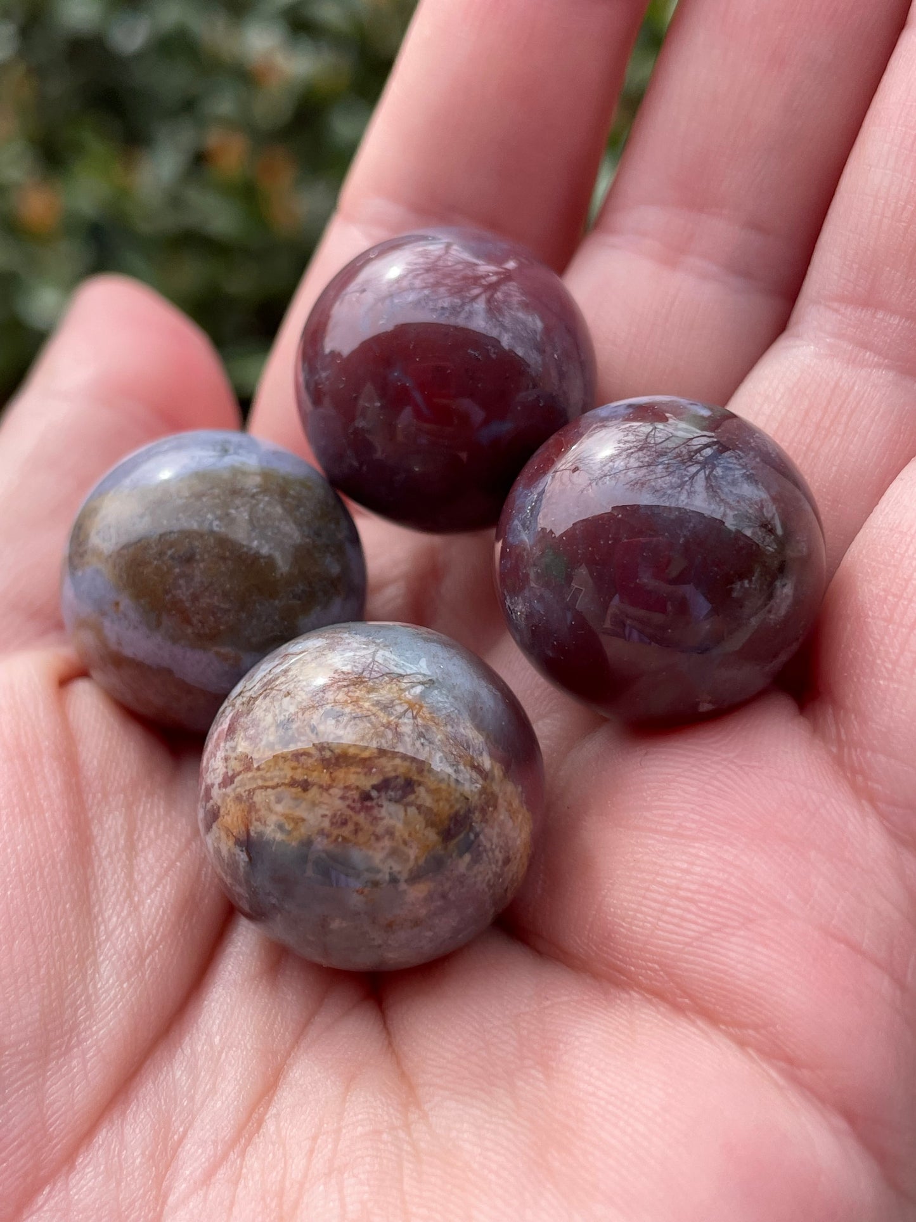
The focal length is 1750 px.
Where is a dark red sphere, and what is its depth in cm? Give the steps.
Location: (661, 560)
Endpoints: (497, 548), (822, 569)
Span in pixels = sqrt((822 - 497)^2 + (569 - 548)^2) = 326 px
Physical span: about 2.3 cm
Distance from the camera = focal length * physical span / span in pixels = 1750 * 2.3 / 326 = 12.3 cm
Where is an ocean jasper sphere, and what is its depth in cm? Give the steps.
Location: (371, 794)
Endpoints: (330, 966), (411, 628)
Span in pixels = sqrt((411 - 330)^2 + (966 - 628)^2) = 348 px
Physical span: about 2.3 cm
Distance from the camera = focal length * physical span / span in pixels = 1750 * 2.3 / 348 = 11.6 cm
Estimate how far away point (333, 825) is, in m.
0.114
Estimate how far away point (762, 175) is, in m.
0.154
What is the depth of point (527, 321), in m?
0.133
